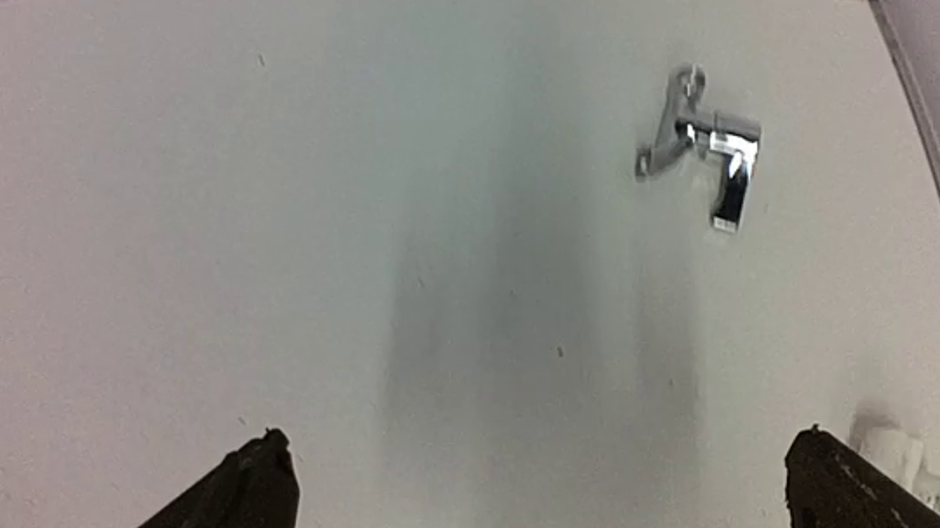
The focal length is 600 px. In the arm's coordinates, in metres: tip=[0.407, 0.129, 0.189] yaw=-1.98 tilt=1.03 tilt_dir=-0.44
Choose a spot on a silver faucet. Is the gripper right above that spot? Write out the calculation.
Silver faucet: pixel (718, 136)
Spot straight below the gripper: (529, 501)
Gap right in the picture ~ 0.110 m
Gap up in the picture ~ 0.194 m
Picture right, in the arm's axes = (cos(yaw), sin(yaw)) = (cos(-1.98), sin(-1.98)) = (-0.398, -0.917)
Picture up, in the arm's axes = (-sin(yaw), cos(yaw)) = (0.917, -0.398)
Move = gap right * picture right + gap up * picture up = 0.110 * (-0.398, -0.917) + 0.194 * (0.917, -0.398) = (0.134, -0.178) m
Goal = tip + move = (0.407, 0.129) + (0.134, -0.178) = (0.541, -0.049) m
Distance to move = sqrt(0.134**2 + (-0.178)**2) = 0.223 m
Lined up (within 0.02 m)? 0.223 >= 0.02, so no
